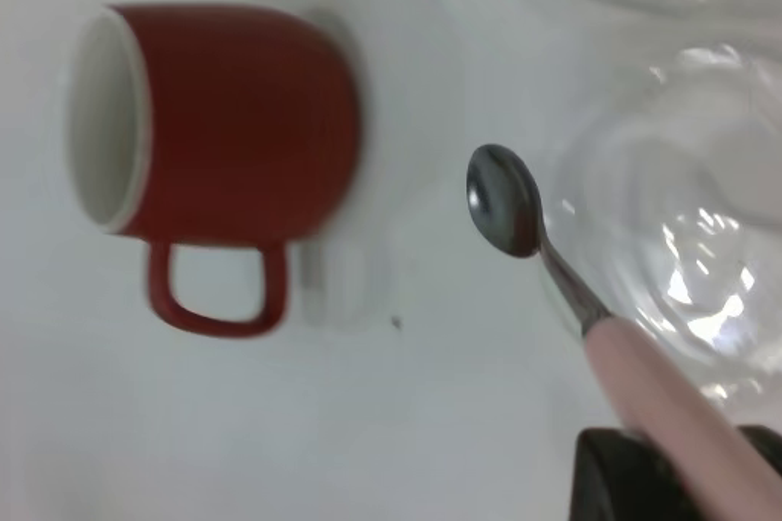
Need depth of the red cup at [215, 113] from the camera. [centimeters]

31.0

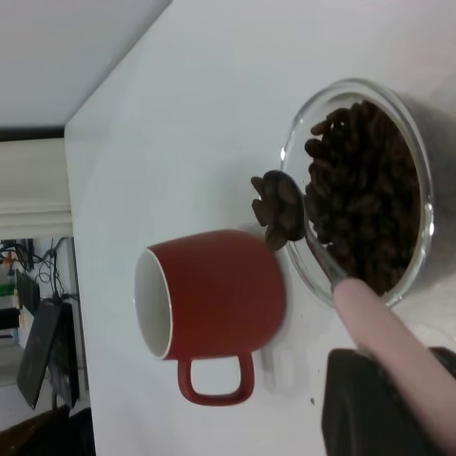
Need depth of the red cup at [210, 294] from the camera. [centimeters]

37.9

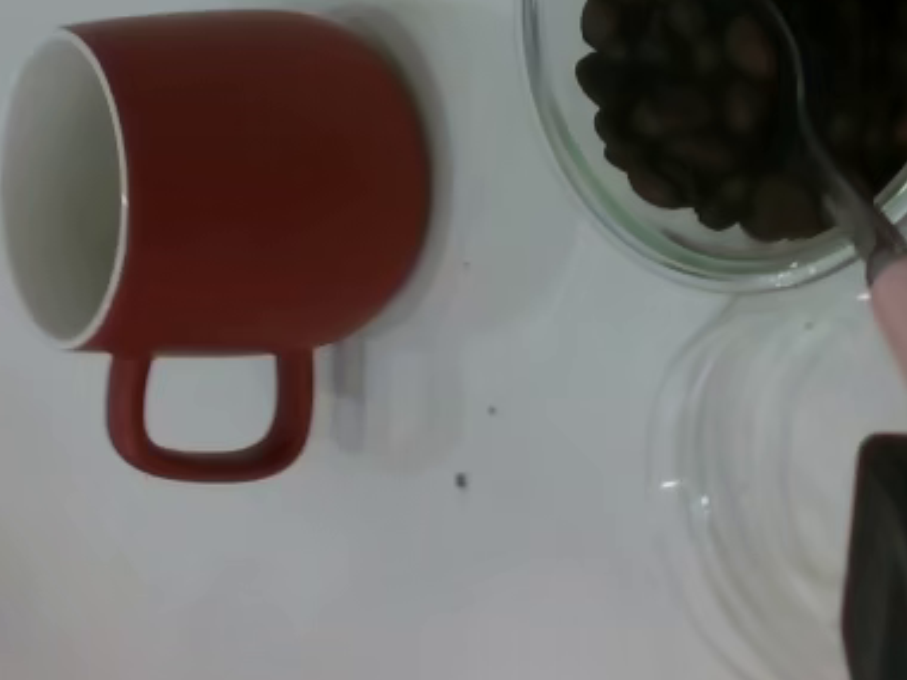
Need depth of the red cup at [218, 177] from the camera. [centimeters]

34.0

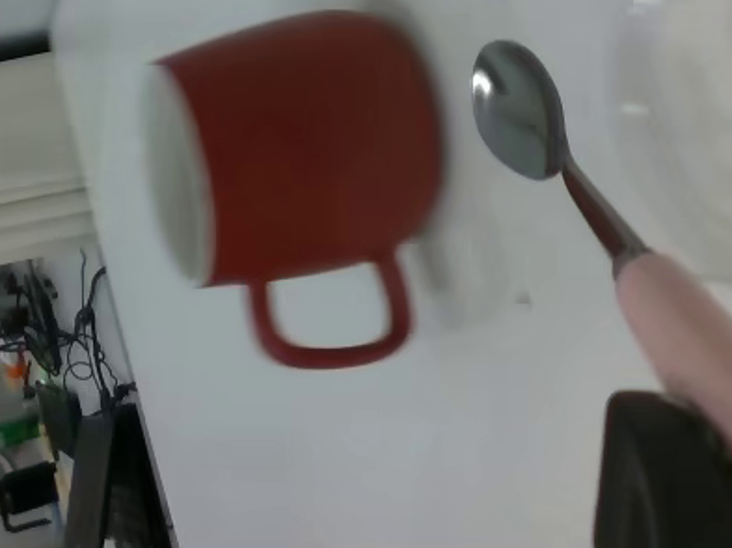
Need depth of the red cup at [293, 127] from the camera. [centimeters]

36.2

